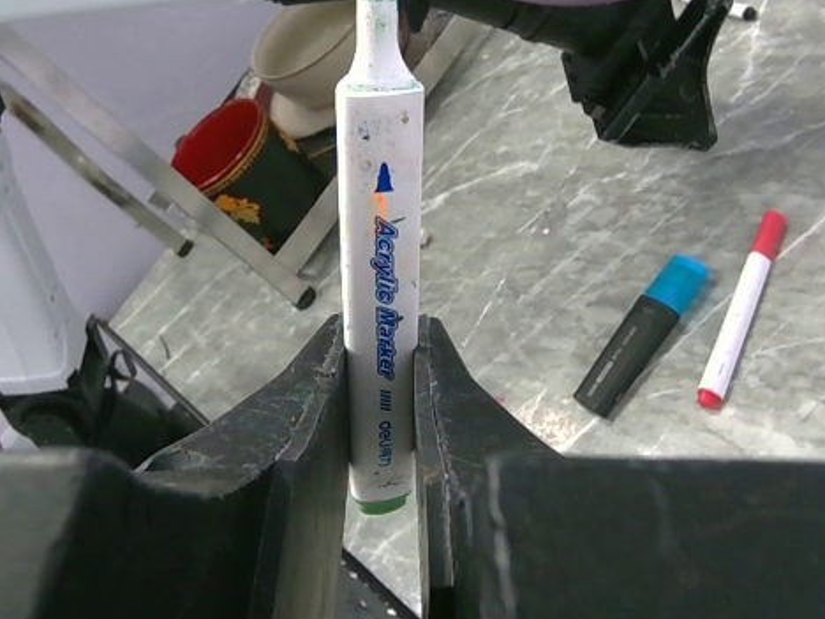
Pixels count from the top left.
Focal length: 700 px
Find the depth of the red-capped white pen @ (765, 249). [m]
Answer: 0.385 meters
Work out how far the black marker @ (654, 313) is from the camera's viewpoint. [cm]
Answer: 39.3 centimeters
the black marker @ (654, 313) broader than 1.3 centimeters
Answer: Yes
